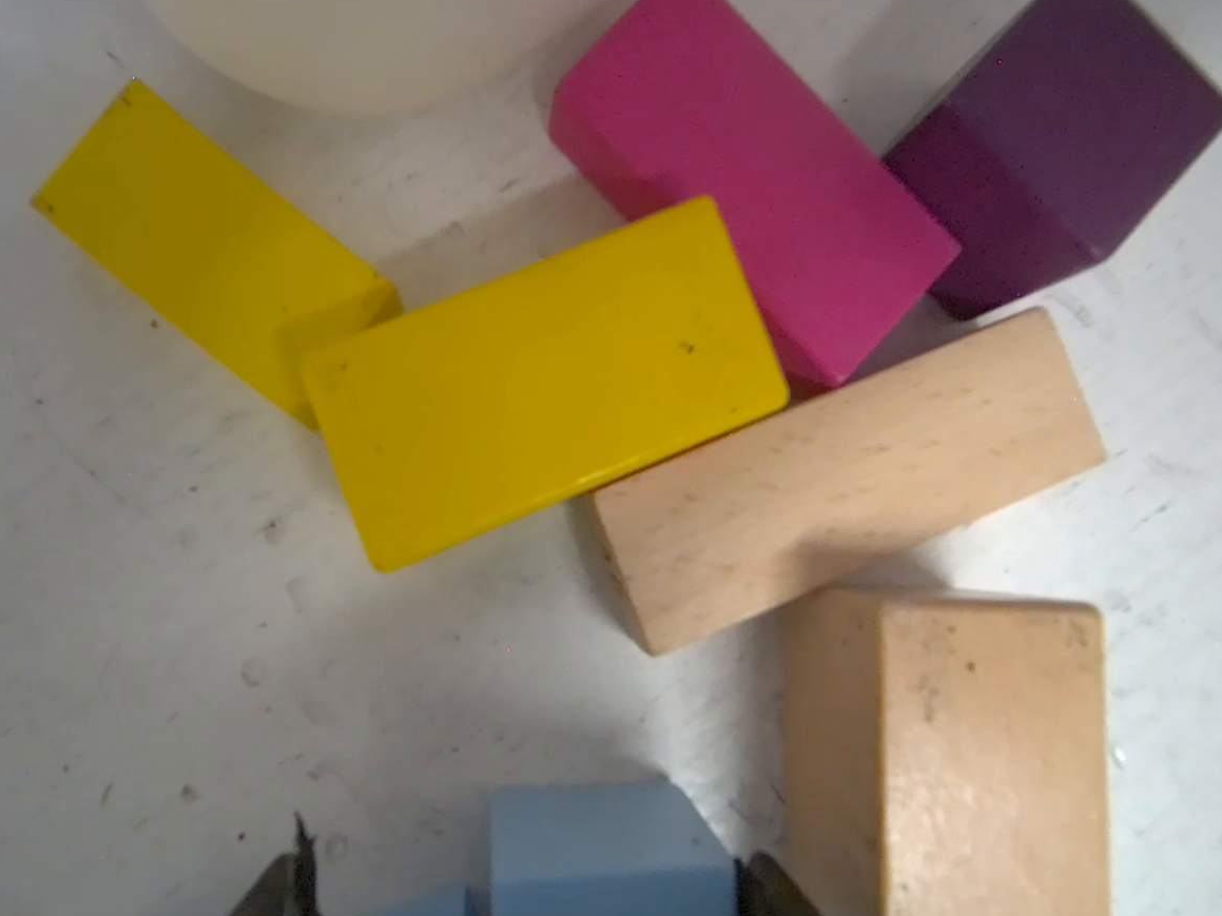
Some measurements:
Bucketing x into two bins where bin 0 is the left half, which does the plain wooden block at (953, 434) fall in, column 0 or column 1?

column 1

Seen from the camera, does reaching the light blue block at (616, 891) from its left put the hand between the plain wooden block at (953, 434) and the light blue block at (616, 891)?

no

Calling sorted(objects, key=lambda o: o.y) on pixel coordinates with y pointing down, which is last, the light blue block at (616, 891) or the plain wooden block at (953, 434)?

the light blue block

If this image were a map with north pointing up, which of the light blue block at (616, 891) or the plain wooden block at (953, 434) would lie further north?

the plain wooden block

